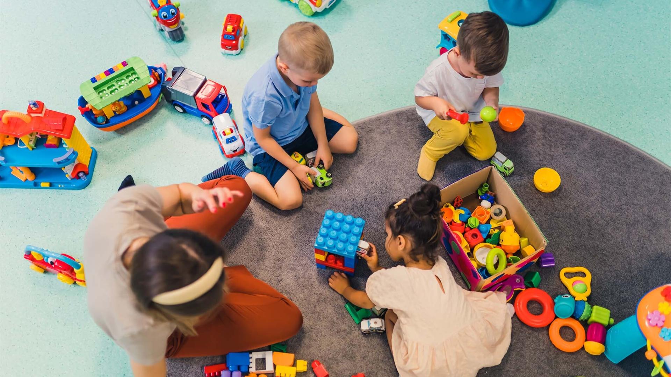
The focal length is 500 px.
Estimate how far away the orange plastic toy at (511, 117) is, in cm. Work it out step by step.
Opposite edges: (498, 119), (524, 119)
Actual size ≈ 7.9 cm
Size in the image = 524 - 498 = 26 px
Distance = focal length × actual size / size in the image = 500 × 7.9 / 26 = 151.9 cm
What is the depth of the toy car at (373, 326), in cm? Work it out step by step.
Opposite edges: (359, 326), (384, 325)
Actual size ≈ 6.0 cm
Size in the image = √((384 - 359)² + (326 - 325)²) = 25 px
Distance = focal length × actual size / size in the image = 500 × 6.0 / 25 = 120.0 cm
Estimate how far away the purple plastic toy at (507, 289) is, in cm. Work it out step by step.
Opposite edges: (489, 290), (525, 287)
Actual size ≈ 9.1 cm
Size in the image = √((525 - 489)² + (290 - 287)²) = 36 px
Distance = focal length × actual size / size in the image = 500 × 9.1 / 36 = 126.4 cm
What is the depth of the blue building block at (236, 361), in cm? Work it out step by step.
Opposite edges: (225, 362), (249, 362)
Actual size ≈ 5.6 cm
Size in the image = 249 - 225 = 24 px
Distance = focal length × actual size / size in the image = 500 × 5.6 / 24 = 116.7 cm
